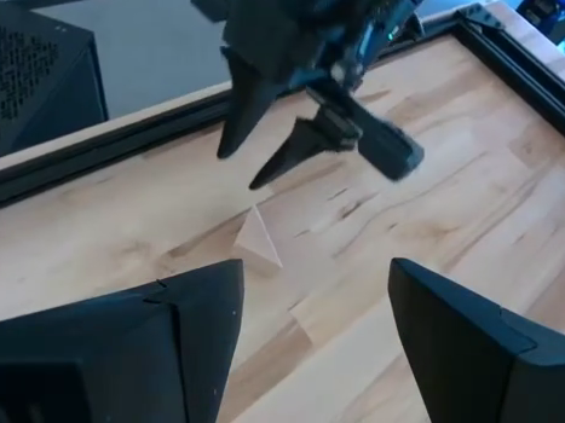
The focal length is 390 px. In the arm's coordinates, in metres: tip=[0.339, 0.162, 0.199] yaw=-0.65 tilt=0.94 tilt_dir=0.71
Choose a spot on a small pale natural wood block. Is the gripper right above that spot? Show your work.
Small pale natural wood block: at (254, 249)
Where the gripper would land: (215, 385)
Offset right in the image ≈ 0.018 m
Offset up in the image ≈ 0.095 m
Image right, in the arm's axes = (cos(yaw), sin(yaw)) = (cos(-0.65), sin(-0.65)) = (0.796, -0.605)
Image up, in the arm's axes = (-sin(yaw), cos(yaw)) = (0.605, 0.796)
Move = offset right · image right + offset up · image up = 0.018 · (0.796, -0.605) + 0.095 · (0.605, 0.796) = (0.072, 0.065) m
Goal = tip + move = (0.339, 0.162) + (0.072, 0.065) = (0.411, 0.227) m
Length of the move = √(0.072² + 0.065²) = 0.097 m
Lined up (within 0.02 m)? 0.097 ≥ 0.02, so no
